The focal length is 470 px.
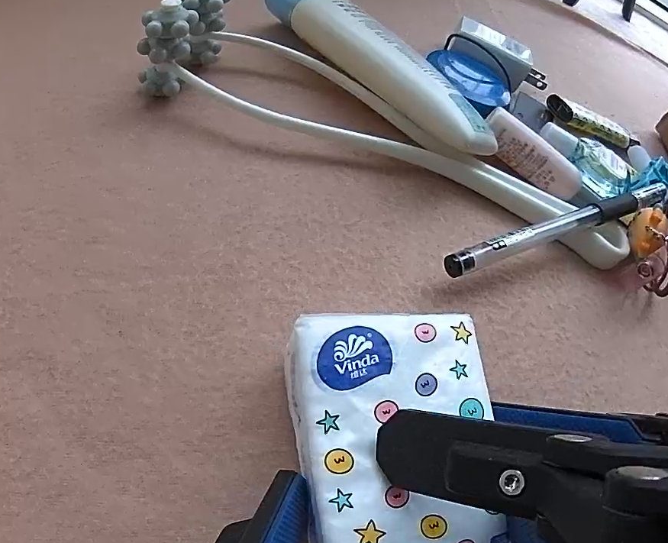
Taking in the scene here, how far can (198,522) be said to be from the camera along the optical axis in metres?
0.12

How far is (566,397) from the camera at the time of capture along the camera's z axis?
0.522 feet

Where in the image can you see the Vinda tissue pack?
[346,432]

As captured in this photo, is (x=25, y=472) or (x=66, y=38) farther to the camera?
(x=66, y=38)

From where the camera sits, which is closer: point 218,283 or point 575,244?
point 218,283

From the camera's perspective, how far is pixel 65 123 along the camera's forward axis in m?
0.18

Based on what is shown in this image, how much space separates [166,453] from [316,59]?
0.19 meters

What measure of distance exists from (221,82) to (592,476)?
0.695ft

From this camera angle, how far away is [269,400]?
138 mm

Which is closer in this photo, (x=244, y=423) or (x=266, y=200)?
(x=244, y=423)

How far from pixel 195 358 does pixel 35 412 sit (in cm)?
5.6

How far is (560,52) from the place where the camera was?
31.6 centimetres

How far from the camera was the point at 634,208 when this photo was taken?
19.5cm

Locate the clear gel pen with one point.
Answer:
[558,227]

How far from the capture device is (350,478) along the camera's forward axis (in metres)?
0.10

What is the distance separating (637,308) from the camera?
193 millimetres

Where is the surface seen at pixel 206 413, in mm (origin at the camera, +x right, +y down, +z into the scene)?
(-39, 41, 132)

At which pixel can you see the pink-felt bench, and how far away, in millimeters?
[24,295], 138 millimeters

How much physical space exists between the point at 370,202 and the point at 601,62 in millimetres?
303

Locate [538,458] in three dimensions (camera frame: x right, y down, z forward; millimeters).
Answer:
(36, 32, 72)
